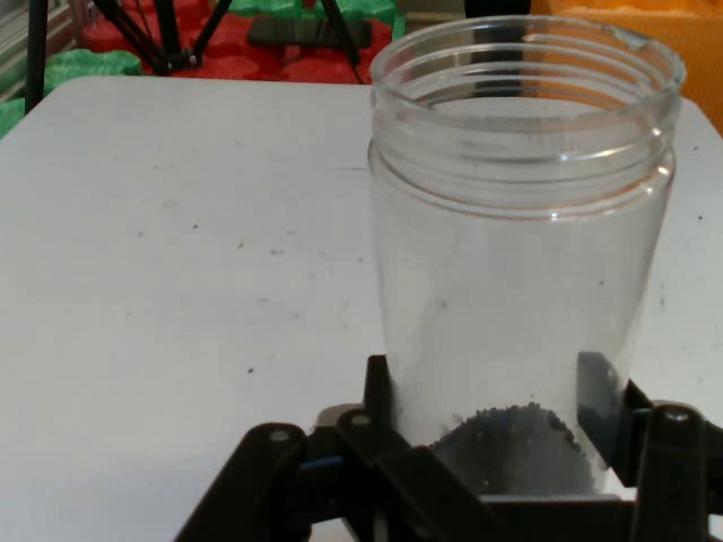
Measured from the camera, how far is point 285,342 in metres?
0.38

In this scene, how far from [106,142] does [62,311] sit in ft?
0.72

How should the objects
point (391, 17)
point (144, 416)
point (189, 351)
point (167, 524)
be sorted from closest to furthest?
1. point (167, 524)
2. point (144, 416)
3. point (189, 351)
4. point (391, 17)

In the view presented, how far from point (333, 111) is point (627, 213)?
0.53 m

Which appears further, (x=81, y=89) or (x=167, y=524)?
(x=81, y=89)

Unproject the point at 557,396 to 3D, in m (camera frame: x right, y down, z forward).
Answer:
(0.040, 0.026, 0.140)

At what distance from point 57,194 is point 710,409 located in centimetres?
44.8

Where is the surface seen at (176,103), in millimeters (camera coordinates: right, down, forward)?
(-172, -157, 641)

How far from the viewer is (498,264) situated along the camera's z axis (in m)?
0.12

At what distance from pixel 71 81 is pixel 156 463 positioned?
49.4cm

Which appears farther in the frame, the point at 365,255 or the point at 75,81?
the point at 75,81

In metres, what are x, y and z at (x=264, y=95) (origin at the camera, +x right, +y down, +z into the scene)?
(-0.092, -0.169, 0.657)

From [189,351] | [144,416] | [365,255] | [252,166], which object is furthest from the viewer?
[252,166]

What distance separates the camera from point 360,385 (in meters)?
0.35

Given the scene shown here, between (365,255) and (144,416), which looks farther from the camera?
(365,255)

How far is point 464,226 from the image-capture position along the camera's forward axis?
0.12 m

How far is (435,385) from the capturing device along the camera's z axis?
147 millimetres

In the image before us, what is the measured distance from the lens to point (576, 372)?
0.451 ft

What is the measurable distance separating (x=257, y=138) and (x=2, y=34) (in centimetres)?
47.7

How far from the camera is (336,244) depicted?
0.46 metres

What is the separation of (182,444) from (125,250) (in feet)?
0.57

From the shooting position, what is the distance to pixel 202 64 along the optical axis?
85.4 centimetres

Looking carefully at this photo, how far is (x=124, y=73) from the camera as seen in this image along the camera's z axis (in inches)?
33.53
